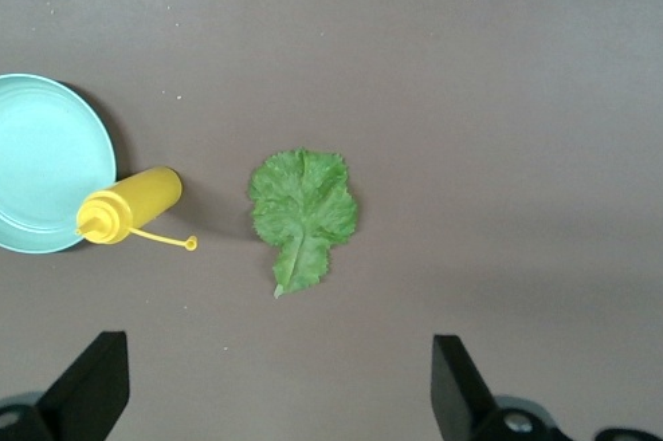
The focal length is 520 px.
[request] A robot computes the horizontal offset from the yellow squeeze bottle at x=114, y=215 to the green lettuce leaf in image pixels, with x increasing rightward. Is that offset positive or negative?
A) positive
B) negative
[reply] A)
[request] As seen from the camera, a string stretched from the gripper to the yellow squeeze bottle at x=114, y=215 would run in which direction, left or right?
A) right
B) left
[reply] B)
